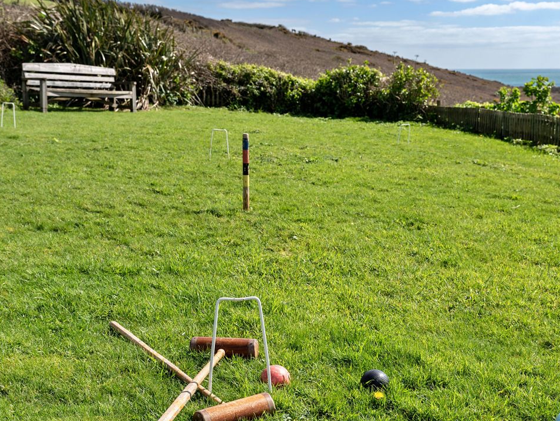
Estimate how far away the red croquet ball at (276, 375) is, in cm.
344.3
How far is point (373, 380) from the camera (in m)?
3.398
